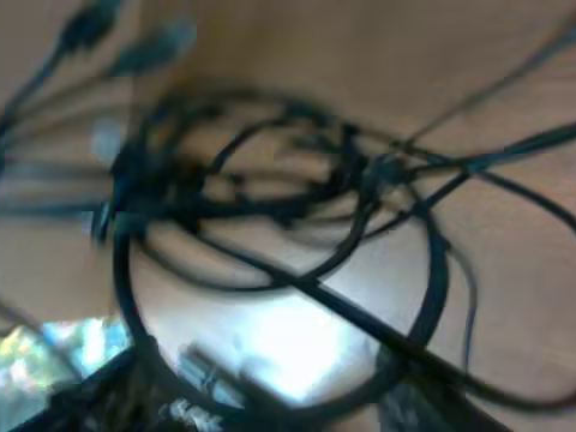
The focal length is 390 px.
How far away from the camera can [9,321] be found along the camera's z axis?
701 millimetres

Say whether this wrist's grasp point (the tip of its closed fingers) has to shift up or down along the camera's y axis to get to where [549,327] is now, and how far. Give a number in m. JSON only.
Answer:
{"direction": "down", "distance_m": 0.035}

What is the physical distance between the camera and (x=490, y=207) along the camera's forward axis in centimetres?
28.1

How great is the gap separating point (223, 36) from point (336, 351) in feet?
1.47

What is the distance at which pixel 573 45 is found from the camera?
250 millimetres

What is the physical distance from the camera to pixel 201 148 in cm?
58.4

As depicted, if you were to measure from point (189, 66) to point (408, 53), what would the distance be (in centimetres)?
40.9

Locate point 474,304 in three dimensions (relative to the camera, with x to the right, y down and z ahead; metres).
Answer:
(0.134, 0.063, 0.285)

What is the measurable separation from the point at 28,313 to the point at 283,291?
0.58 metres

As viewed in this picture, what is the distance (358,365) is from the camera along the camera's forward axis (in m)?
0.35

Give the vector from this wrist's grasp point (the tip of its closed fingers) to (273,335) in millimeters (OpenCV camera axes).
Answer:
(-13, 100, 345)

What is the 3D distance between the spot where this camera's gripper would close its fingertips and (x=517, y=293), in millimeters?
232

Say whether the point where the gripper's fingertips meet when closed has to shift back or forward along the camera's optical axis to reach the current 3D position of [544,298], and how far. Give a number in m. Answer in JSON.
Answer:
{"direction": "forward", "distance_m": 0.159}

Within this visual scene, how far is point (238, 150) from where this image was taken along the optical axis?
512mm

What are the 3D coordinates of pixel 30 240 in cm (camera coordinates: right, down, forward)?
(-48.9, 4.7, 71.3)

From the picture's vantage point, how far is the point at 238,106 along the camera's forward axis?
1.697ft

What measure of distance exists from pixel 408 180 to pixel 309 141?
0.422ft

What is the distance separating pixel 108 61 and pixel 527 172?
0.79 meters

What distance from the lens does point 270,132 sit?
46.5 cm

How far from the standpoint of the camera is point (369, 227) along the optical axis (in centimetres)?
35.6

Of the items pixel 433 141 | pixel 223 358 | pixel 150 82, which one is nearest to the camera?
pixel 433 141

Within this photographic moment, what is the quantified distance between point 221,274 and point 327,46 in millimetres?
310

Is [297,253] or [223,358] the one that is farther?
[223,358]

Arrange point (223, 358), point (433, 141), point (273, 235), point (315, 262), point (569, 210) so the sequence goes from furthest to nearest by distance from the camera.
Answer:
1. point (223, 358)
2. point (273, 235)
3. point (315, 262)
4. point (433, 141)
5. point (569, 210)

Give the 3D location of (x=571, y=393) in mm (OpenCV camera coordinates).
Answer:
(171, 107, 241)

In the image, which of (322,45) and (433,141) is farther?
(322,45)

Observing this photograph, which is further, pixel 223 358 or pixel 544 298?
pixel 223 358
